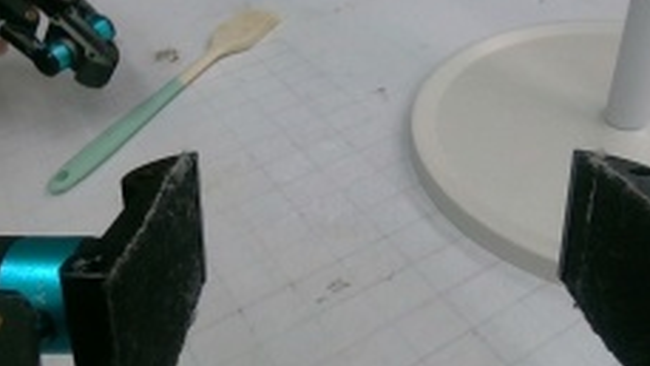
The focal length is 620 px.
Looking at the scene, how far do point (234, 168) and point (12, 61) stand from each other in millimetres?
228

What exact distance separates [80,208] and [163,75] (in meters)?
0.126

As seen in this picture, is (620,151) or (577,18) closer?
(620,151)

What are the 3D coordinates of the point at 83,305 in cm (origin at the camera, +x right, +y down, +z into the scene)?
(-2.7, 1.4, 6.8)

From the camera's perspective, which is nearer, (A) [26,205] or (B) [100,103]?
(A) [26,205]

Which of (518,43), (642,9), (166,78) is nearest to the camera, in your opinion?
(642,9)

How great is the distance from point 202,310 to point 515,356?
0.399ft

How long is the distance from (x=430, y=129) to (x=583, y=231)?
211mm

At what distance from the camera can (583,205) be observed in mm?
100

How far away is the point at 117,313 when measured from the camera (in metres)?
0.070

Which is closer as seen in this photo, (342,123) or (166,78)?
(342,123)

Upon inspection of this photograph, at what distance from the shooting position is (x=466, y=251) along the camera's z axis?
10.27 inches

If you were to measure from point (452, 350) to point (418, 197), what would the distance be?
0.273 feet

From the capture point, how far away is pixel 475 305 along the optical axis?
240 millimetres

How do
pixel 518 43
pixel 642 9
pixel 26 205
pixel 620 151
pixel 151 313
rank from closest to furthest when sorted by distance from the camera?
pixel 151 313, pixel 642 9, pixel 620 151, pixel 26 205, pixel 518 43

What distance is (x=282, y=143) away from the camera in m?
0.330

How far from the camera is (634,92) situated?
0.281 metres

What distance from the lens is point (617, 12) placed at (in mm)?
403

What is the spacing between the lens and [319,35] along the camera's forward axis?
418 millimetres

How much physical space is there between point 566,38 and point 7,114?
1.131ft

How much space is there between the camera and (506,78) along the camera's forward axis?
33.9 centimetres

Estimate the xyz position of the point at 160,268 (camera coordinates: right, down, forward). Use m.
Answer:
(-0.023, 0.012, 0.085)

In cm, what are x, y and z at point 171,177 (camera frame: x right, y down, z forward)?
(-2.3, -0.1, 9.4)
